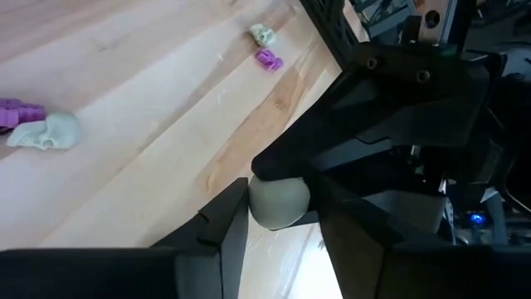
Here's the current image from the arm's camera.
What is the separation between the fingertips and the cream trinket at (278, 202)? Give it in cm. -> 1.3 cm
